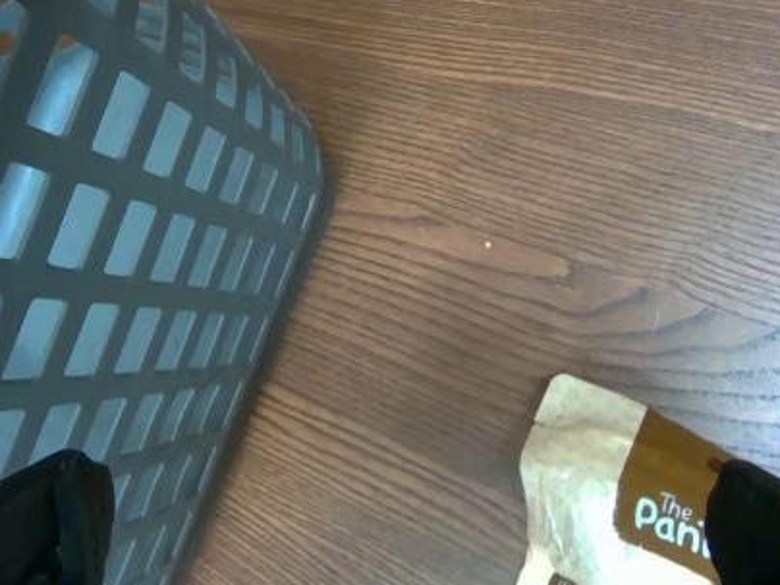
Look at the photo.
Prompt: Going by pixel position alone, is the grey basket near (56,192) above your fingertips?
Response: Yes.

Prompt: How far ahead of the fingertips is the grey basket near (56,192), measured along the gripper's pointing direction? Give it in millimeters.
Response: Approx. 96 millimeters.

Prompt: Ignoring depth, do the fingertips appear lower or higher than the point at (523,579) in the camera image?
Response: In the camera image, the fingertips appear higher than the point at (523,579).

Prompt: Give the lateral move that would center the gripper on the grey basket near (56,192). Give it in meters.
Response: Approximately 0.097 meters to the left.

